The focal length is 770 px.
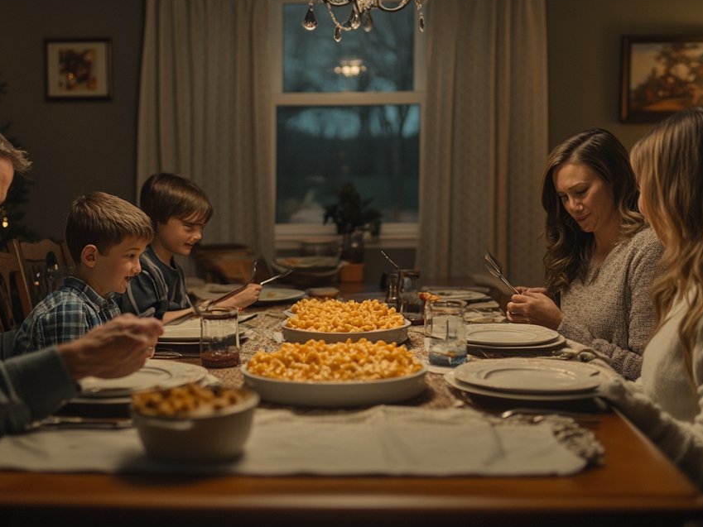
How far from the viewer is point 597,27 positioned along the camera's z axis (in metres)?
4.52

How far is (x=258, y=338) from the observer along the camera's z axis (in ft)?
6.22

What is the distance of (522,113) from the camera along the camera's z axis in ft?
14.8

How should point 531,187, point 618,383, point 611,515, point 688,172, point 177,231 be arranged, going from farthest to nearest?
1. point 531,187
2. point 177,231
3. point 688,172
4. point 618,383
5. point 611,515

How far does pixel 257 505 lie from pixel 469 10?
4.12 metres

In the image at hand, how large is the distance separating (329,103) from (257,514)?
4150mm

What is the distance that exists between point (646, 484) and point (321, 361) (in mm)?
574

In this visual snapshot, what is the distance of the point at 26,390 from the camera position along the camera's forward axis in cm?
102

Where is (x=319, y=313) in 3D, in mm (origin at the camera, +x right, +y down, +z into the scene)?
(-77, 120, 1829)

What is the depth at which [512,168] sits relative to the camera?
4.56 meters

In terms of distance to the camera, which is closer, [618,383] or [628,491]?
[628,491]

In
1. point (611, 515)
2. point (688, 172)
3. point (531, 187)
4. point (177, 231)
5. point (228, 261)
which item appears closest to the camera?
point (611, 515)

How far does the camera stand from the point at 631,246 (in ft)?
6.73

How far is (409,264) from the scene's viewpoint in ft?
15.8

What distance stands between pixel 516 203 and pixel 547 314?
2.63 meters

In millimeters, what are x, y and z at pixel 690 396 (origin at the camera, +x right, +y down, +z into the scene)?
(568, 223, 1300)

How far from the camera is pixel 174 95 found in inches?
182

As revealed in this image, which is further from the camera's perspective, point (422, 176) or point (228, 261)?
point (422, 176)

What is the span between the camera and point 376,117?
4820 millimetres

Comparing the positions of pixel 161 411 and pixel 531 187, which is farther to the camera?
pixel 531 187

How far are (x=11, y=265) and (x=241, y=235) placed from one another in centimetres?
209

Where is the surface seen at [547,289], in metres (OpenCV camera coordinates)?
(0.60, 0.08, 2.39)

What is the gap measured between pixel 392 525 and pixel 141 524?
26 centimetres
